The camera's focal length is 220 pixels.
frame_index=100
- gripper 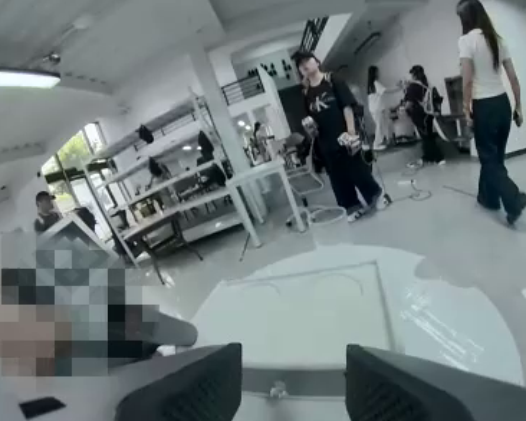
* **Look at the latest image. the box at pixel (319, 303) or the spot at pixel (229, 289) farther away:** The spot at pixel (229, 289)
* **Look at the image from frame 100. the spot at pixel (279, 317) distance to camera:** 225 millimeters
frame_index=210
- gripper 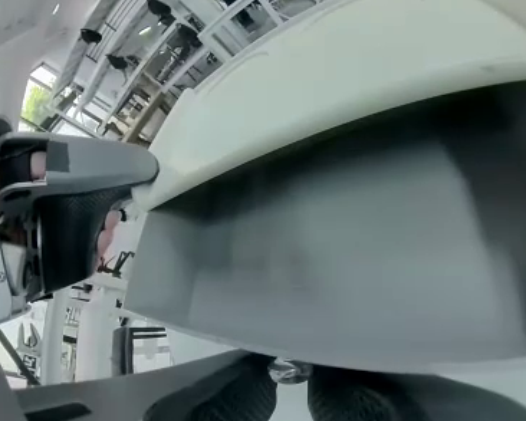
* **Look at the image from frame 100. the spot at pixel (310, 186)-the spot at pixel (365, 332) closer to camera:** The spot at pixel (365, 332)
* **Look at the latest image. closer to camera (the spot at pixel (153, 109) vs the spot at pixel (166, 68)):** The spot at pixel (153, 109)
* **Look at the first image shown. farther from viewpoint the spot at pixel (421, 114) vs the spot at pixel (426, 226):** The spot at pixel (421, 114)
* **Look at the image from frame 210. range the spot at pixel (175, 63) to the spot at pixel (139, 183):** 3723 millimeters
